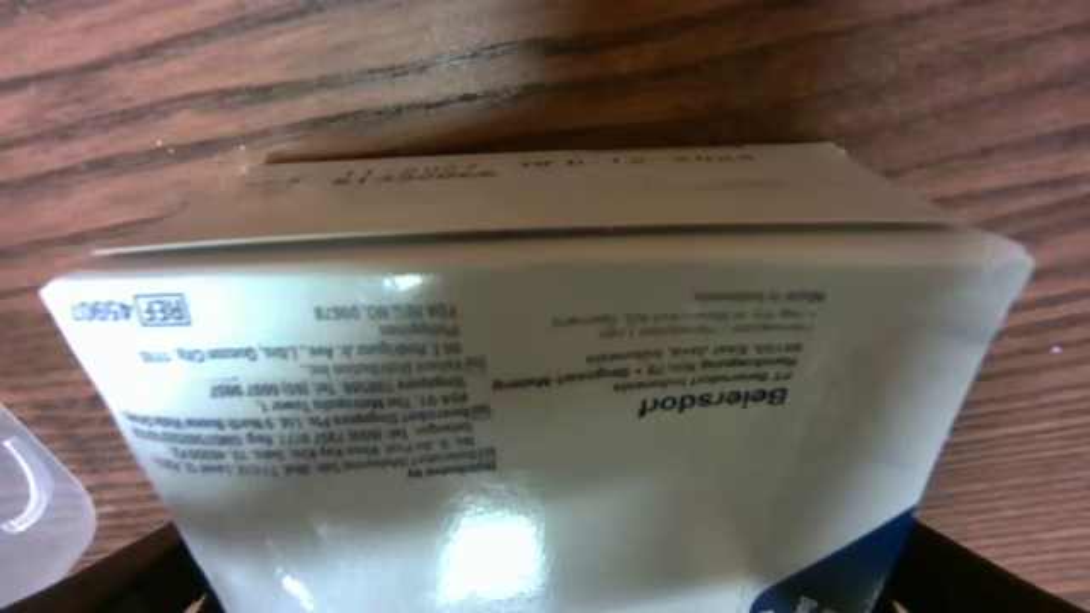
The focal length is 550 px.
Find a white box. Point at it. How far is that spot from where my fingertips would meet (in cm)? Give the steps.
Where the fingertips would meet: at (538, 507), depth ≈ 9.5 cm
White box: at (520, 382), depth ≈ 4.9 cm
Forward = object depth − fingertip depth = 4.9 − 9.5 = -4.6 cm
Right of the fingertips ≈ -0.2 cm
Down from the fingertips ≈ -2.8 cm
Distance = √(forward² + right² + down²) = √((-4.6)² + (-0.2)² + (-2.8)²) = 5.4 cm
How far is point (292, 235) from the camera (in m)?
0.048
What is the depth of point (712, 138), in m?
0.073
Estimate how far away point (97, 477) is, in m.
0.114
